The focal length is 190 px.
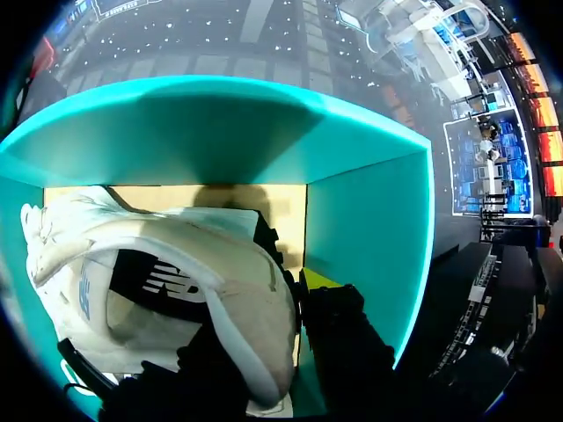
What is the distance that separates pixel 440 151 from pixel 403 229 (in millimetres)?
451

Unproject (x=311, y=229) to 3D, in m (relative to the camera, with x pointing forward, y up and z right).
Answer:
(0.179, -0.025, 0.028)

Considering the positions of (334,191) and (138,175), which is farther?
(334,191)

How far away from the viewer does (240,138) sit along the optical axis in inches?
2.62

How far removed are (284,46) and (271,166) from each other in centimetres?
22.0

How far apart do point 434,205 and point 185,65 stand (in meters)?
0.267

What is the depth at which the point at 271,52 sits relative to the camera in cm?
19.0

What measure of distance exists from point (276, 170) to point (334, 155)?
0.046 m

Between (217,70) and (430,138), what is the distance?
450 mm

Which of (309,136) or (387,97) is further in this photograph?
(387,97)

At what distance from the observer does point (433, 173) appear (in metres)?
0.069

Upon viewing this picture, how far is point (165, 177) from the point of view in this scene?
11.8cm

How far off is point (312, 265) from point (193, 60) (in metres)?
0.273

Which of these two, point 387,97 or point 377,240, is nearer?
point 377,240

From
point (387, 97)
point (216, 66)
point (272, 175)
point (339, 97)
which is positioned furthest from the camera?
point (387, 97)

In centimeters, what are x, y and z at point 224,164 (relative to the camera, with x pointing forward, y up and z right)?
(10.2, 2.2, -3.4)

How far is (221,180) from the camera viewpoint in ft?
0.481

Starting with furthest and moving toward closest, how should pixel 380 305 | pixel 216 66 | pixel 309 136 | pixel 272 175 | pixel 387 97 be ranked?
1. pixel 387 97
2. pixel 216 66
3. pixel 272 175
4. pixel 380 305
5. pixel 309 136

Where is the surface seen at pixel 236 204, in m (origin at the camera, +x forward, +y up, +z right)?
(0.168, -0.001, -0.043)

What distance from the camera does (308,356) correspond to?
6.70 inches

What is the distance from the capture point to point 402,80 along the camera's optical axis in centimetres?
29.3

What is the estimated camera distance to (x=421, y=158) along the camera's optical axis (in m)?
0.070

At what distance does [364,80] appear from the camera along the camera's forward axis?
9.65 inches
